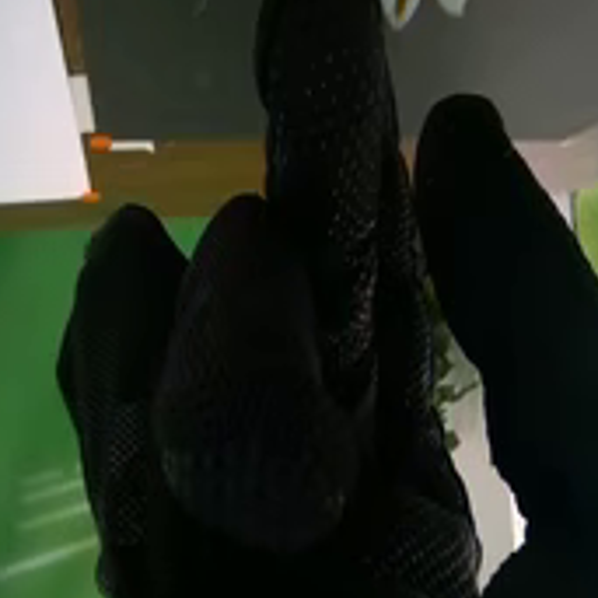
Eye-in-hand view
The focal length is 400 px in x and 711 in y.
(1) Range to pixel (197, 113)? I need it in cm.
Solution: 21
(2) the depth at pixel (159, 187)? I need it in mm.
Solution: 283
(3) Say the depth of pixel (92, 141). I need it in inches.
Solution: 8
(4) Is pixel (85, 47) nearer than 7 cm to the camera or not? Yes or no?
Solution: No.
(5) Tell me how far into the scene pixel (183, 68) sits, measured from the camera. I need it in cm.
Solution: 18
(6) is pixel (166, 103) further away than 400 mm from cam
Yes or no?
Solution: No.
